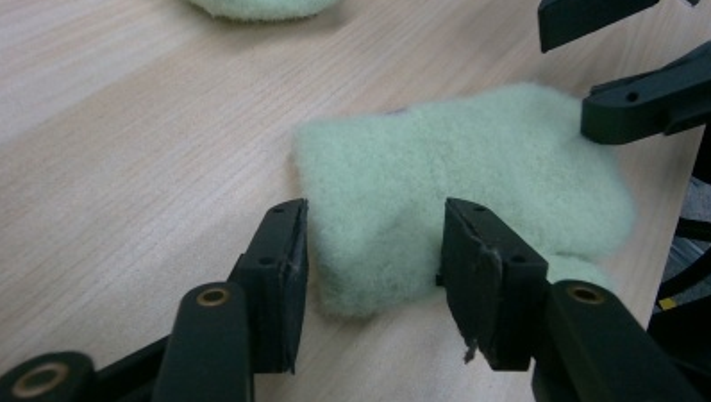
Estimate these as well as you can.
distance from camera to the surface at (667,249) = 6 in
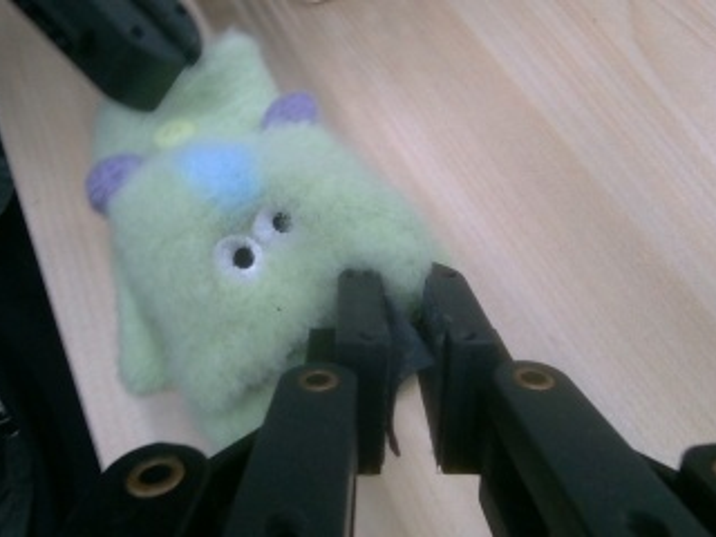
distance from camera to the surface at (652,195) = 7 in
